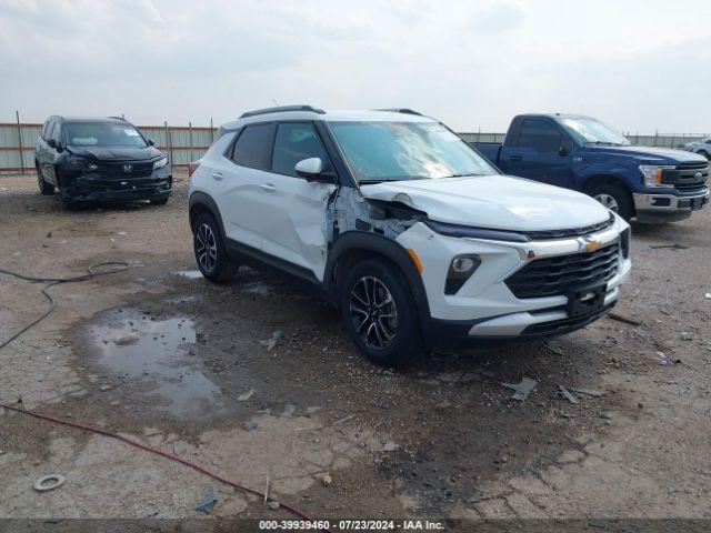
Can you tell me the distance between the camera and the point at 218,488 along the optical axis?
9.96 ft

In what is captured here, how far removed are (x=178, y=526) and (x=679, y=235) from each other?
9.55m

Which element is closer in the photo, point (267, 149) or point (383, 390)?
point (383, 390)

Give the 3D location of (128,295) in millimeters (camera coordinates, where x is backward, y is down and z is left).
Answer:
(-6352, 319, 2461)

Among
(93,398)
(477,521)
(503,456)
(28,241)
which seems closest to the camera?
(477,521)

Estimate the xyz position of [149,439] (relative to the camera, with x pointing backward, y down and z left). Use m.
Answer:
(-3.49, 1.03, 1.23)

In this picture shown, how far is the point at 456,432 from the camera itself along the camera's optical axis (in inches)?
141

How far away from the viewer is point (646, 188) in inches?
356

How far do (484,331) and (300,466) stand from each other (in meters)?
1.39

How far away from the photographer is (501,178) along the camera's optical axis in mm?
5066

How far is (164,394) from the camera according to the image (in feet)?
13.3

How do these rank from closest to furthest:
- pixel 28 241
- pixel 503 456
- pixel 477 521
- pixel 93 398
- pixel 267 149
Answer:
pixel 477 521
pixel 503 456
pixel 93 398
pixel 267 149
pixel 28 241

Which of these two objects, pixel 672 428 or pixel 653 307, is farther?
pixel 653 307

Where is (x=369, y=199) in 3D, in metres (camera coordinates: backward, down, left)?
(-4.21, -0.48, -0.10)

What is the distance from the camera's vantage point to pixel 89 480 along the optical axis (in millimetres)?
3084

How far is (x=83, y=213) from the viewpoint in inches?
458

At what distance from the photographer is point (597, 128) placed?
10.5m

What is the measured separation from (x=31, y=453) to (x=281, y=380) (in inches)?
64.1

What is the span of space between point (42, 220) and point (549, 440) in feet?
33.9

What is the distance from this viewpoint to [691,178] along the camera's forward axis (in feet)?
30.2

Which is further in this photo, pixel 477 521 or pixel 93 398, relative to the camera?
pixel 93 398

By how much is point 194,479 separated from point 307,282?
7.10 ft

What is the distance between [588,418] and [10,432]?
3577 mm
